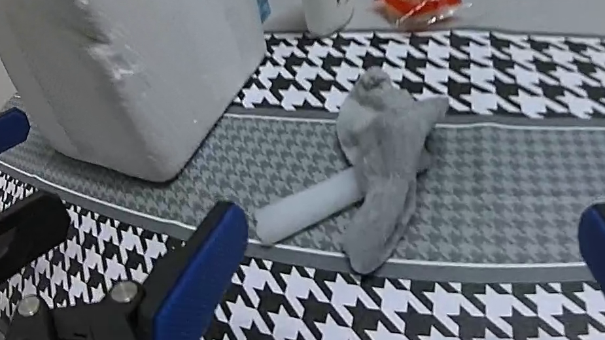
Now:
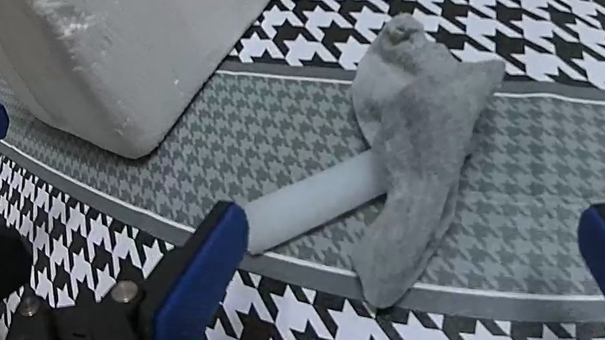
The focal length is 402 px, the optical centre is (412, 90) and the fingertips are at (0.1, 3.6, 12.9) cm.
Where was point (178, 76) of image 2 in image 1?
[196, 117]
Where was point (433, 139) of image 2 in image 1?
[396, 150]
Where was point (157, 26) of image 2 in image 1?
[183, 75]
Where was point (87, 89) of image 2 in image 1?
[128, 122]
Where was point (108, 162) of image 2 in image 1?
[134, 186]
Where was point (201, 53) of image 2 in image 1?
[214, 99]
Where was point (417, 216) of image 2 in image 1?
[387, 203]
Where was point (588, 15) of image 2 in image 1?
[525, 60]
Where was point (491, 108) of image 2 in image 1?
[443, 136]
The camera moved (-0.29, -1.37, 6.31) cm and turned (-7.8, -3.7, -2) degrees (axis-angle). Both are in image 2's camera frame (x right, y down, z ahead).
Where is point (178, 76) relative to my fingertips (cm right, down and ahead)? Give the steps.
In image 1: (196, 117)
Lens distortion: noticeable, but triangulation still works here
Corrected for the turn = (196, 117) rotated by (7.8, 3.7, 2) degrees = (228, 55)
Shift in x = 228 - 178 = 50 px
Pixels from centre = 228 - 412 = -184 px
Depth = (focal length × move right - pixels from centre × move ahead) / shift = (402 × (-0.29) - (-184) × 6.31) / 50 = (-116.58 - (-1161.04)) / 50 = 1044.46 / 50 = 20.9 cm
Right of the camera ≈ -13.9 cm
Down from the camera ≈ -0.8 cm
From the fingertips = (right, down, depth) - fingertips = (-13.9, -0.8, 20.9) - (0.1, 3.6, 12.9) = (-14.0, -4.4, 8.0) cm
Would closing now pinch that exact spot? no
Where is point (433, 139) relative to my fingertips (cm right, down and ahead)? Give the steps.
In image 1: (396, 150)
Lens distortion: small
Corrected for the turn = (396, 150) rotated by (7.8, 3.7, 2) degrees = (421, 95)
Shift in y = 95 - 139 = -44 px
Pixels from centre = 95 - 90 = 5 px
Depth = (focal length × move down - pixels from centre × move ahead) / shift = (402 × (-1.37) - 5 × 6.31) / (-44) = (-550.74 - 31.55) / (-44) = -582.29 / (-44) = 13.2 cm
Right of the camera = (x - centre x) × depth / focal length = (433 - 412) × 13.2 / 402 = 0.7 cm
Down from the camera = (y - centre y) × depth / focal length = (139 - 90) × 13.2 / 402 = 1.6 cm
From the fingertips = (right, down, depth) - fingertips = (0.7, 1.6, 13.2) - (0.1, 3.6, 12.9) = (0.6, -2.0, 0.3) cm
Would closing now pinch that exact spot? no
